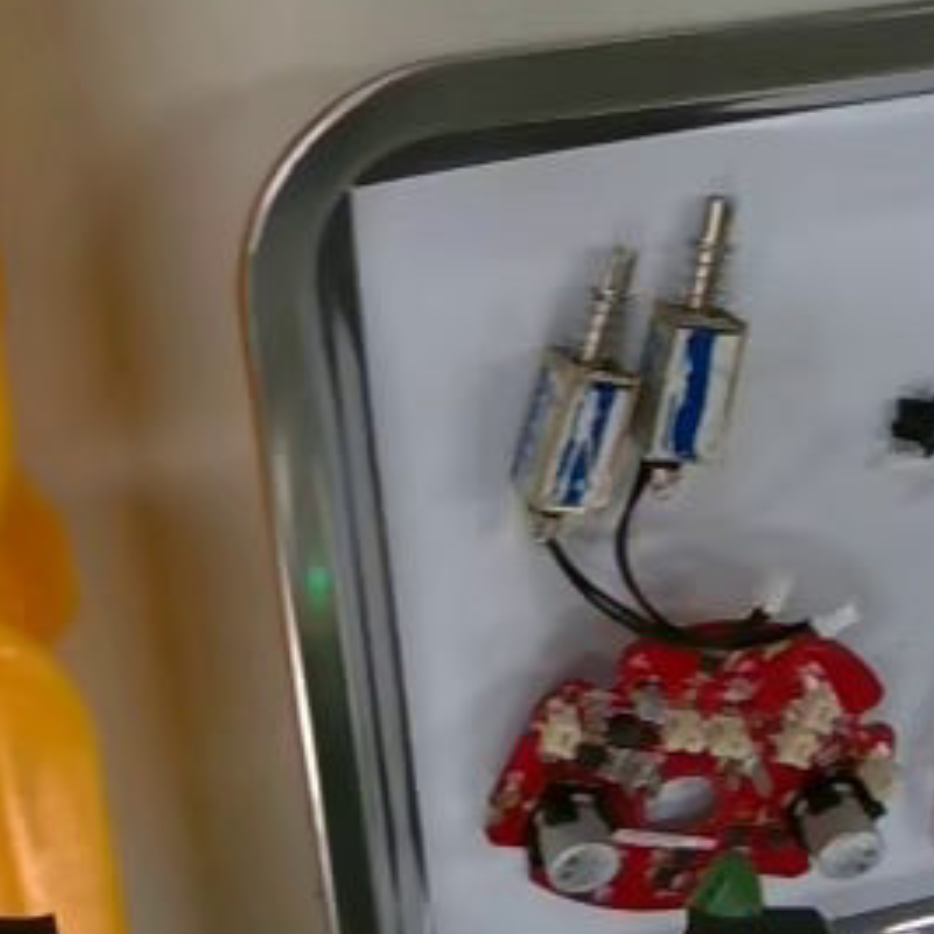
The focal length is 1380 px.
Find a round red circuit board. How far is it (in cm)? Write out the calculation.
Position in the image: (669, 757)
Edges: (498, 784), (893, 760)
Span in the image = √((893 − 498)² + (784 − 760)²) = 396 px
True span ≈ 9.2 cm
Distance from the camera = focal length × true span / span in the image = 1380 × 9.2 / 396 = 32.1 cm
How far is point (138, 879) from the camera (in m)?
0.306
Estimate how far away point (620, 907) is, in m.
0.328
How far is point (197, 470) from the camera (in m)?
0.274
